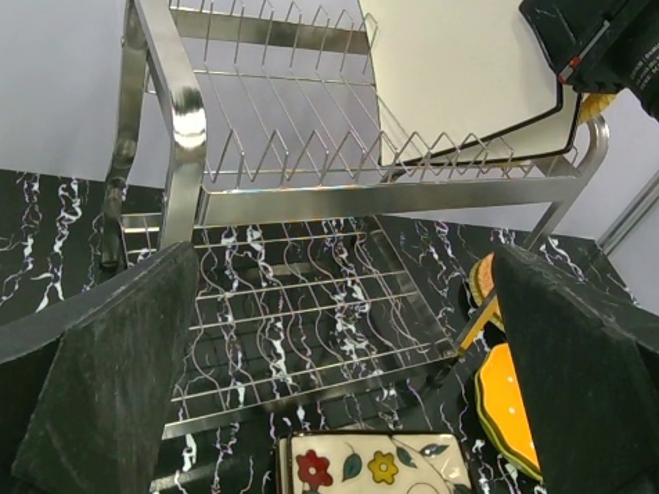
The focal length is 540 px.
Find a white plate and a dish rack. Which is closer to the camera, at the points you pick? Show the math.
White plate: at (460, 68), depth ≈ 48.7 cm
Dish rack: at (319, 110), depth ≈ 79.7 cm
Compare the depths: 48.7 < 79.7
Closer to the camera: white plate
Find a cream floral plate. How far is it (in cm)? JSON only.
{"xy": [344, 472], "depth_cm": 57.4}
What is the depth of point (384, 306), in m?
0.801
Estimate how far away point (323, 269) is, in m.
0.818
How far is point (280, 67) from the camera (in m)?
0.727
